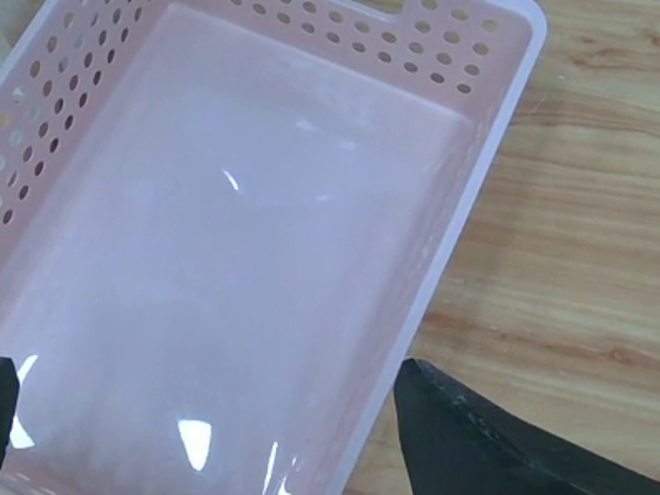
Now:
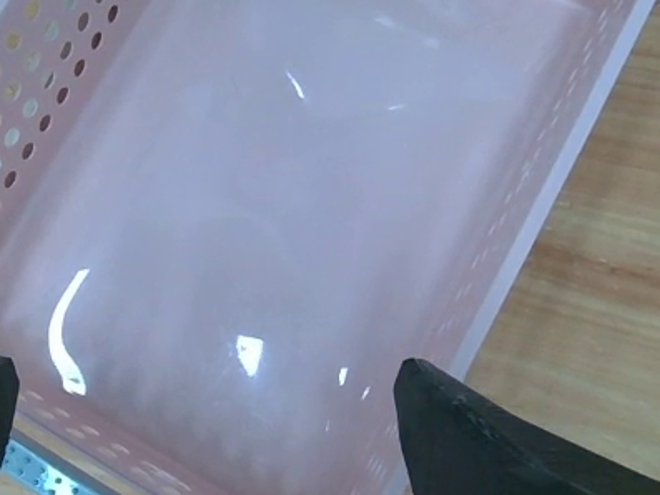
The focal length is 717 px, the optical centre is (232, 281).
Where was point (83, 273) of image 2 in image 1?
[36, 355]
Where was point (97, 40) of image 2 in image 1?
[54, 145]
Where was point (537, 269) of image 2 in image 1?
[440, 337]
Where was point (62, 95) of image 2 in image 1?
[23, 192]
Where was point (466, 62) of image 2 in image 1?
[372, 163]
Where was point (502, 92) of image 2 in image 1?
[404, 187]
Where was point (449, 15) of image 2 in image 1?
[357, 124]
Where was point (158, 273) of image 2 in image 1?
[110, 348]
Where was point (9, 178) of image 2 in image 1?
out of view
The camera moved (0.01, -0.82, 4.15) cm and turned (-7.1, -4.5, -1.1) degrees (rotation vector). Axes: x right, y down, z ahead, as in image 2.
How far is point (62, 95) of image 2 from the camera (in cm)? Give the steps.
Same point in image 1: (23, 192)
Lens distortion: small
Corrected for the turn = (23, 192) rotated by (7.1, 4.5, 1.1) degrees = (81, 99)
Shift in x = 81 - 62 = 19 px
Pixels from centre = 81 - 232 = -151 px
Depth = (focal length * move right - pixels from centre * move ahead) / shift = (717 * 0.01 - (-151) * 4.15) / 19 = (7.17 - (-626.65)) / 19 = 633.82 / 19 = 33.4 cm
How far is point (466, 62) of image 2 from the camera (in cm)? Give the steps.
Same point in image 1: (372, 163)
Lens distortion: small
Corrected for the turn = (372, 163) rotated by (7.1, 4.5, 1.1) degrees = (440, 70)
Shift in x = 440 - 466 = -26 px
Pixels from centre = 440 - 232 = 208 px
Depth = (focal length * move right - pixels from centre * move ahead) / shift = (717 * 0.01 - 208 * 4.15) / (-26) = (7.17 - 863.2) / (-26) = -856.03 / (-26) = 32.9 cm
